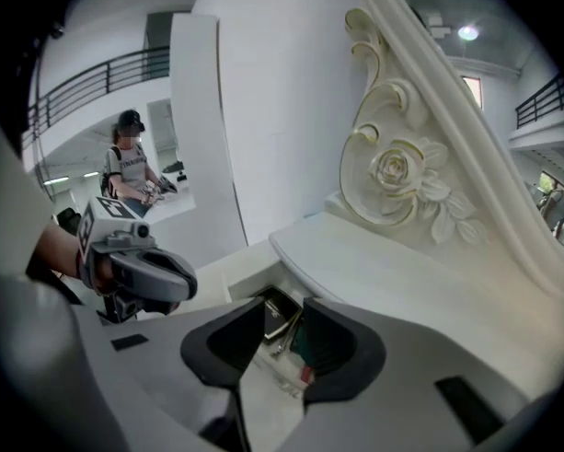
(1) How much is the distance from point (155, 238) to point (304, 266)?
1. 190.8 cm
2. 918.0 cm
3. 87.0 cm
4. 418.5 cm
Solution: 3
(2) How much is the distance from point (327, 173) to point (368, 280)?
1. 21.6 cm
2. 11.7 cm
Solution: 1
(3) How much is the distance from point (209, 302) to point (293, 153)?
1. 18.8 cm
2. 9.6 cm
3. 36.6 cm
4. 71.3 cm
Solution: 3
(4) How far does point (315, 106) lie from the point of view of this shot?
1. 22.3 cm
2. 3.0 cm
3. 5.9 cm
4. 11.5 cm
Solution: 1
(5) what depth is point (155, 238) at
1. 127.8 cm
2. 30.6 cm
3. 62.6 cm
Solution: 3
